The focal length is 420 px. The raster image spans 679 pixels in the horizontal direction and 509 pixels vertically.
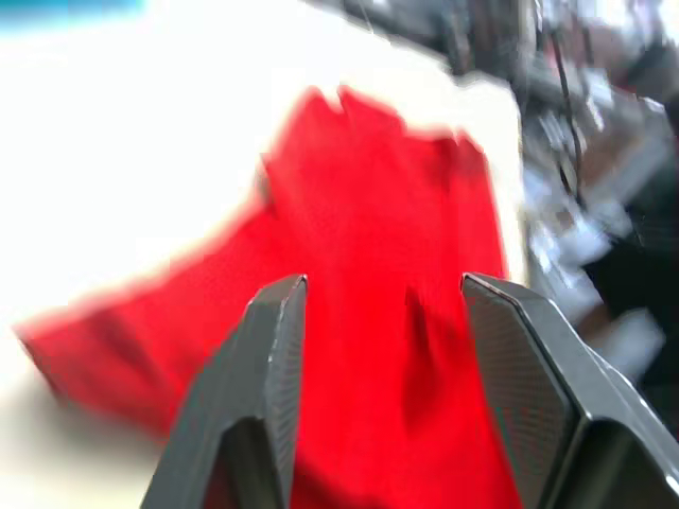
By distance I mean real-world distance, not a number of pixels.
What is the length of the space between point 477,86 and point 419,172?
13.53 inches

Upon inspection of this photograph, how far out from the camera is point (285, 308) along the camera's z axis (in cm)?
7.7

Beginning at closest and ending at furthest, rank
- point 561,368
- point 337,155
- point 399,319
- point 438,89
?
point 561,368 → point 399,319 → point 337,155 → point 438,89

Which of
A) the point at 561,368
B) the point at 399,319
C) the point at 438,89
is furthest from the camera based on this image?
the point at 438,89

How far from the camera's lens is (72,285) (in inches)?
7.20

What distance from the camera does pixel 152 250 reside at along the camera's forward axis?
0.211 m

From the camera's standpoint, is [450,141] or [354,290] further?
[450,141]

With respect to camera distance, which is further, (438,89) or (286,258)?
(438,89)

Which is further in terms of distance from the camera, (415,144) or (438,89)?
(438,89)

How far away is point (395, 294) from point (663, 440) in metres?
0.179

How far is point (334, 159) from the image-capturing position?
319 millimetres

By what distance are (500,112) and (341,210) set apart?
383 mm

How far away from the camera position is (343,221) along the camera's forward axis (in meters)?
0.267

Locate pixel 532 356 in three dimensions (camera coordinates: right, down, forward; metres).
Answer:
(0.030, 0.016, 0.065)

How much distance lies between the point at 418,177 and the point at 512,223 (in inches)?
3.49

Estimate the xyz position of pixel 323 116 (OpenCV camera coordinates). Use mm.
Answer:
(-14, -119, 362)

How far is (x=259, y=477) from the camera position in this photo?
61mm

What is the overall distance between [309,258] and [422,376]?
8.6 centimetres

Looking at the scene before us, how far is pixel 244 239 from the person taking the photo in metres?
0.226

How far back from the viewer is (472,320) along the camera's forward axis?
98 millimetres

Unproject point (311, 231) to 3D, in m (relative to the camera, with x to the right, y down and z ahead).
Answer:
(-0.016, -0.013, 0.245)

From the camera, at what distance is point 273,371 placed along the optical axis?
2.53 inches
